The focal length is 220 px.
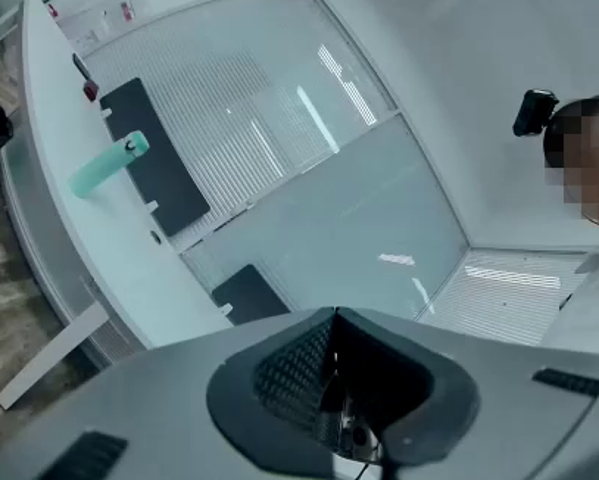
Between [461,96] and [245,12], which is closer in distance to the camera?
[245,12]

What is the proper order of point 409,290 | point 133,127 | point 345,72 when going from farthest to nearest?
point 409,290
point 345,72
point 133,127

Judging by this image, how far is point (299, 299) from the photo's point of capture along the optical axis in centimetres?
121.6

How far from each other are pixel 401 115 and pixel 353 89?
1.334 ft

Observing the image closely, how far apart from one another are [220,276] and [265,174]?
0.56m

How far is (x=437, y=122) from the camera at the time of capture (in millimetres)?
1393

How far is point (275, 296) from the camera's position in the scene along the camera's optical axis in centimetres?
115.3

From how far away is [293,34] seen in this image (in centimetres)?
107.9

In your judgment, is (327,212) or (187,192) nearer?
(187,192)

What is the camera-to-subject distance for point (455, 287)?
4.684 ft

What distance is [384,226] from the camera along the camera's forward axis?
1.34 meters

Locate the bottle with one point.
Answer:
[105,168]

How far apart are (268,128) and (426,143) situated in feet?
3.77

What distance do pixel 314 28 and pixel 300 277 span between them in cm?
163.1

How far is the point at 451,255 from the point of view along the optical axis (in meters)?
1.53

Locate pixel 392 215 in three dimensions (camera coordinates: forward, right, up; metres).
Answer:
(1.348, 0.596, 0.147)

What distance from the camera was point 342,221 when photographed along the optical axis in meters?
1.25

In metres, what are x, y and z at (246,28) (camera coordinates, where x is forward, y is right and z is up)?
(0.999, -0.381, 1.264)
